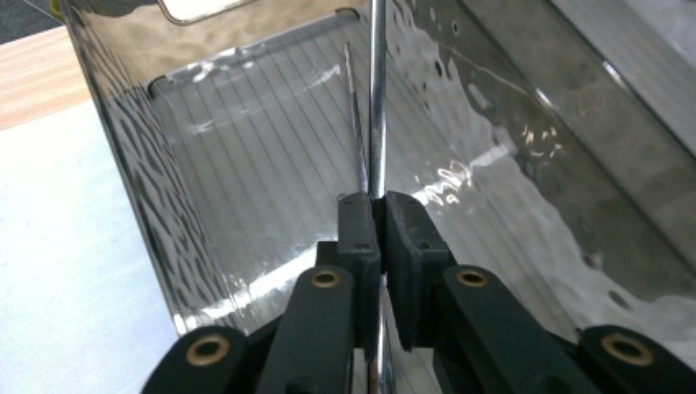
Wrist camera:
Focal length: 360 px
### Quick one: the point at (645,123) or the point at (639,86), which is farther out from the camera?
The point at (639,86).

### Find the real distance, not the image one, between the point at (672,169) and the point at (619,314). Give it in mm.
~63mm.

### If you measured straight from the point at (432,189) to the point at (678,155) with a ruler, what would you get? Give it in mm.
~104mm.

### How far away from the viewer does the point at (672,169) sit? Give it in mm.
~137mm.

### Could you check which is nearer to the camera, the point at (432,189) or the point at (619,314)?
The point at (619,314).

